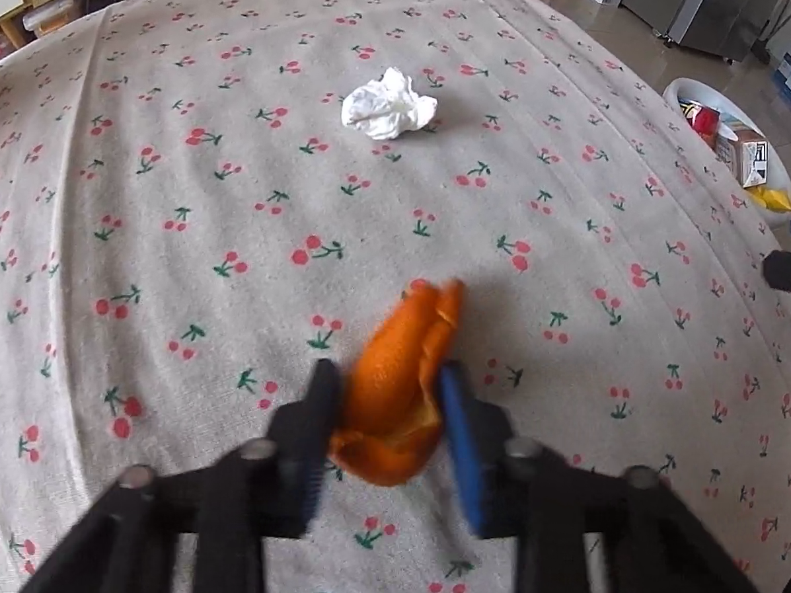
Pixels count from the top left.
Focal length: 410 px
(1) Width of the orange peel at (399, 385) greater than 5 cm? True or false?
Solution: False
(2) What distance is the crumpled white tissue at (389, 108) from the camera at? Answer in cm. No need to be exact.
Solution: 17 cm
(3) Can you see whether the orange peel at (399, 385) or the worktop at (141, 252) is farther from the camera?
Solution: The worktop
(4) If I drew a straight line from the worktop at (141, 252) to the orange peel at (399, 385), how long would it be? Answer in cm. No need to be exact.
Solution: 11 cm
